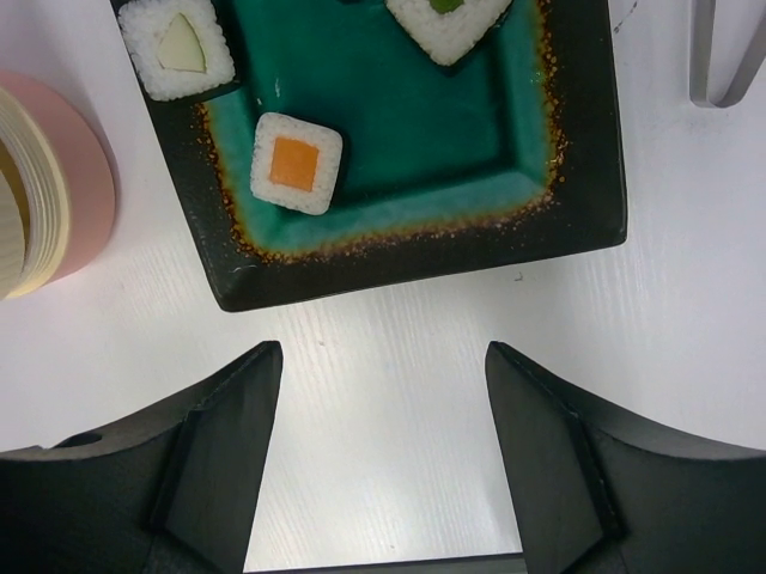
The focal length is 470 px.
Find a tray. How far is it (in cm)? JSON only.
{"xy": [575, 179], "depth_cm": 20.7}
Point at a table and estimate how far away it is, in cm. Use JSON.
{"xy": [670, 360], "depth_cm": 24.9}
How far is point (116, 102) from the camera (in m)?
0.247
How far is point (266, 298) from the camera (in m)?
0.245
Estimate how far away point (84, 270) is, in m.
0.285
